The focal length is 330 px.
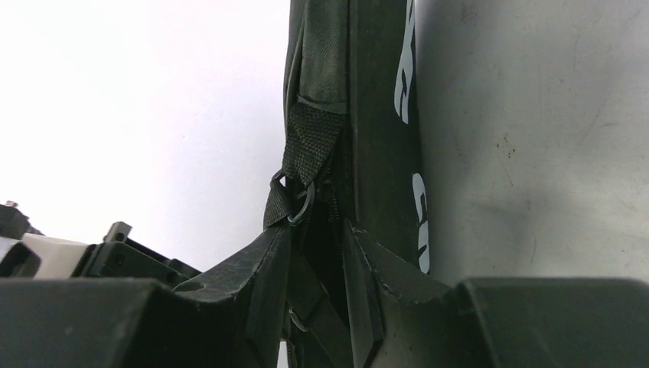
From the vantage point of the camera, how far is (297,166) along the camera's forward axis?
0.474ft

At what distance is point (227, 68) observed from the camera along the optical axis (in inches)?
26.18

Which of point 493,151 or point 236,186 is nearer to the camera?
point 493,151

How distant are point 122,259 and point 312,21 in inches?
7.00

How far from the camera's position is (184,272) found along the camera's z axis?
23.1cm

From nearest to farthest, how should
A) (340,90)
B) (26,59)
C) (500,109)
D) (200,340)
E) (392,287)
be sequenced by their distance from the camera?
(200,340), (392,287), (340,90), (500,109), (26,59)

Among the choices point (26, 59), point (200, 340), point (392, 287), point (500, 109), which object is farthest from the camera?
point (26, 59)

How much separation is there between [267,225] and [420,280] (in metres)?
0.078

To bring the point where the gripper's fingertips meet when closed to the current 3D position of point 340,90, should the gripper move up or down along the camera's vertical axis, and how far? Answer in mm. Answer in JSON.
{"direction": "up", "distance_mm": 57}

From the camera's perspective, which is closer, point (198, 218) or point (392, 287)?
point (392, 287)

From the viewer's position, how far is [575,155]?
15.5cm

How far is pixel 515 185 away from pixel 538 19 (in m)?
0.089

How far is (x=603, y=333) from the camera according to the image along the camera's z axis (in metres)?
0.030

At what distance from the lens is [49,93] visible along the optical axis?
2.016 ft

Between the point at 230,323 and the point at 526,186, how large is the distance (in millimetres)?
188

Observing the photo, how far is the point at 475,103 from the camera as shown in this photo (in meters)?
0.223

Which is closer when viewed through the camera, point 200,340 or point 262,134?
point 200,340

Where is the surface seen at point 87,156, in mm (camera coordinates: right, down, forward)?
(-458, -52, 642)

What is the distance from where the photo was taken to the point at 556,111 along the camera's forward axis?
163 millimetres

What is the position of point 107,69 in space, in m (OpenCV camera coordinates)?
(-0.408, -0.216, 0.625)

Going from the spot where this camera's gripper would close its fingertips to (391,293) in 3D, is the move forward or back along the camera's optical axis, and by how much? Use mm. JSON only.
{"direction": "back", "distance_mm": 81}

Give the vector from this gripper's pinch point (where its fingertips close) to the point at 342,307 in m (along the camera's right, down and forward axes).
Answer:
(0.013, 0.043, 0.014)

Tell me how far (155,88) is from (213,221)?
0.940 feet

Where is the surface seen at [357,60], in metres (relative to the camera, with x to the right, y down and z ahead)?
(0.016, -0.055, 0.149)

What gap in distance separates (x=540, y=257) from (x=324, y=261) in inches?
4.68

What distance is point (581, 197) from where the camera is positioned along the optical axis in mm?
153

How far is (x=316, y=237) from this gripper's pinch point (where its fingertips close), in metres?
0.008
